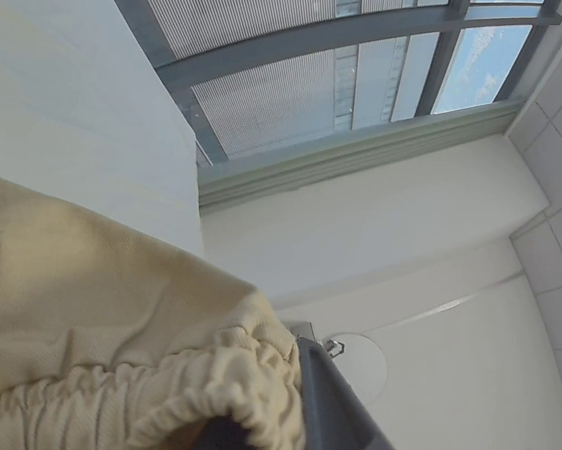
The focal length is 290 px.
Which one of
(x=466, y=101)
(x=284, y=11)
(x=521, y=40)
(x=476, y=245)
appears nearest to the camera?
(x=284, y=11)

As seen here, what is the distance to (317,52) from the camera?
1261 millimetres

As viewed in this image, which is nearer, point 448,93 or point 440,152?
point 448,93

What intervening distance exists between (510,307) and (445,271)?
2.578 feet

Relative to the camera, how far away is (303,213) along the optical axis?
2084mm

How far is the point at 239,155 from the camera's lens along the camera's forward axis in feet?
6.132

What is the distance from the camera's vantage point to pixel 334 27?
1180mm

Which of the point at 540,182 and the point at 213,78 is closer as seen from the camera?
the point at 213,78

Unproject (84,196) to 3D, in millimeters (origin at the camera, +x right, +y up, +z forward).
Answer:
(-428, 53, 550)

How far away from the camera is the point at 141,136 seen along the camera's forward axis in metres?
0.877

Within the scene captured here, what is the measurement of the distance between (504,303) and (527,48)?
220.4 centimetres

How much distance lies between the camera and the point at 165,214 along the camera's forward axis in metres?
0.959

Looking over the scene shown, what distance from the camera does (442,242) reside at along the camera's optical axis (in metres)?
1.923

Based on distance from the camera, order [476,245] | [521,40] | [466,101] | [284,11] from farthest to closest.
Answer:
[476,245] → [466,101] → [521,40] → [284,11]

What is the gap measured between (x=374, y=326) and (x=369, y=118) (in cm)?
172.6

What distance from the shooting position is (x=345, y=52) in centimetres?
130.1

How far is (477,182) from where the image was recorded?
6.609ft

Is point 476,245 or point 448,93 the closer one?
point 448,93

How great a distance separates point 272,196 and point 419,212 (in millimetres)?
1107

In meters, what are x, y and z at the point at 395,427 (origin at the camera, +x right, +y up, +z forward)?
(0.976, -1.769, 2.125)

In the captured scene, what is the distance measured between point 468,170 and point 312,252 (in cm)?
144.4

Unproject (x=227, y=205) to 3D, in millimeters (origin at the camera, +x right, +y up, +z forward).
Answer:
(-394, 141, 2092)

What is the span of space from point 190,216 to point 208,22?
2.912 ft
